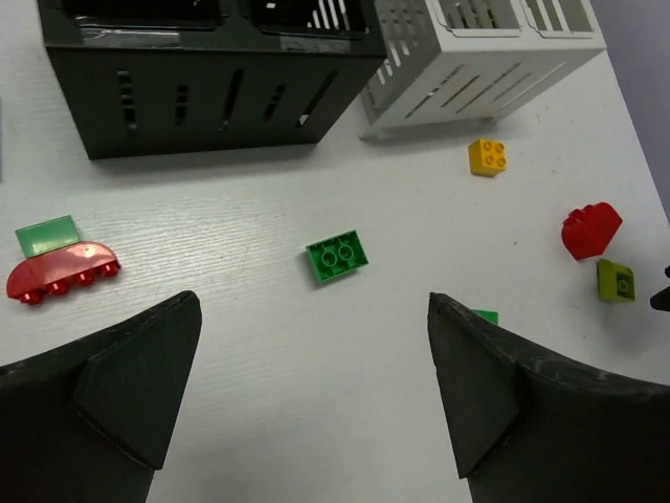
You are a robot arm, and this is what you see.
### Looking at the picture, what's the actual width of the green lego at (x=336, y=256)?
3.3 centimeters

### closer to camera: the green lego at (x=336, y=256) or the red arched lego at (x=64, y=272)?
the red arched lego

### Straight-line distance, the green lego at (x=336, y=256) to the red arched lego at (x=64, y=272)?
19.4 centimeters

